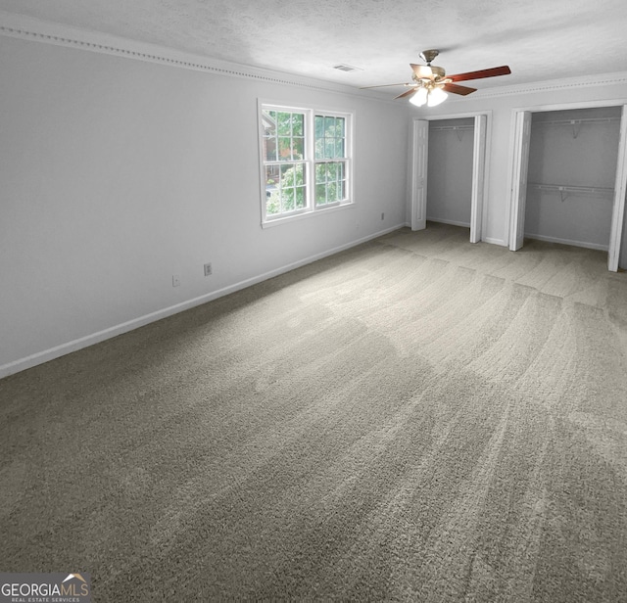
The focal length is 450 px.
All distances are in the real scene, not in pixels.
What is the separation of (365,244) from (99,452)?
18.1ft

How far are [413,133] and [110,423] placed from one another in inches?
271

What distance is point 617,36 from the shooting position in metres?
3.76

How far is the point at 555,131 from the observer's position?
273 inches

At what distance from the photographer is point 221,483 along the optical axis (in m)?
2.37

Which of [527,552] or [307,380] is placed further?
[307,380]

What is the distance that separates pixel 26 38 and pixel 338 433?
11.3 feet

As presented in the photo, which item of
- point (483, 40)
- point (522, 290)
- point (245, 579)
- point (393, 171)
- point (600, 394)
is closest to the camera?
point (245, 579)

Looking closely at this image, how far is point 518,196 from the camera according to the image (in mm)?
6688

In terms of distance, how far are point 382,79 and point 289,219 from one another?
211 cm

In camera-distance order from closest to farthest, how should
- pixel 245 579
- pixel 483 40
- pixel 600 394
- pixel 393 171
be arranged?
pixel 245 579
pixel 600 394
pixel 483 40
pixel 393 171

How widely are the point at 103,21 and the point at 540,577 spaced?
4182 millimetres

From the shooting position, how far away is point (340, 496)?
7.44ft

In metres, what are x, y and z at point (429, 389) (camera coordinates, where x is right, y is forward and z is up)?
(0.83, 3.24, -0.63)

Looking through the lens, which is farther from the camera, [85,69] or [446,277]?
[446,277]

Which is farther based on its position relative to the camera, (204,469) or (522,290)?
(522,290)

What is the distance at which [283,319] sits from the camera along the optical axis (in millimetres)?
4492

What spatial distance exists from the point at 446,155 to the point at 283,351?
648 centimetres

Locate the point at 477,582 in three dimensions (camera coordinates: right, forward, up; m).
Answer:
(0.66, 1.81, -1.13)

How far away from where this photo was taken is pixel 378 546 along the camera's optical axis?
1.98 m

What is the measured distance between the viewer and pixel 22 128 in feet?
10.7

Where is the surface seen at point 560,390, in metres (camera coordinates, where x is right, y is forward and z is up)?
(1.74, 3.19, -0.62)

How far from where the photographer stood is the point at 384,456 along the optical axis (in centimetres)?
255
